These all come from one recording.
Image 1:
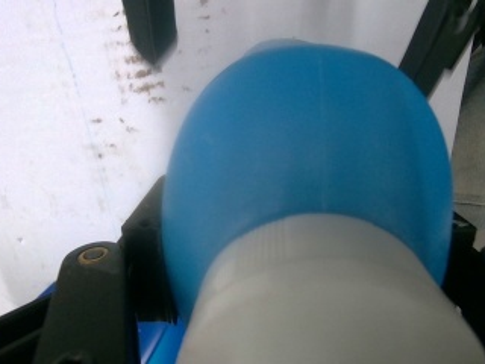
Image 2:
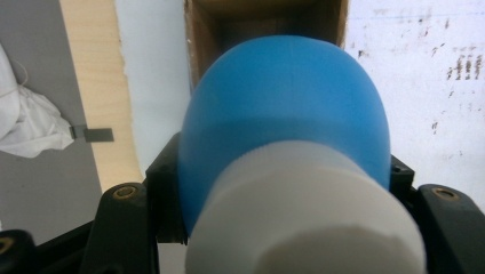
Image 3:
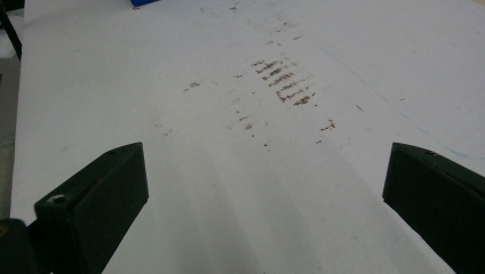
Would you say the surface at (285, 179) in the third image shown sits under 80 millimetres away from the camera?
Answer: No
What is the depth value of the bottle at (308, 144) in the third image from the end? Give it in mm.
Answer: 78 millimetres
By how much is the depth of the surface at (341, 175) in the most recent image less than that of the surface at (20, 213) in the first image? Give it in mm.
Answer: 161 millimetres
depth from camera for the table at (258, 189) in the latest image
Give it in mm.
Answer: 175 millimetres
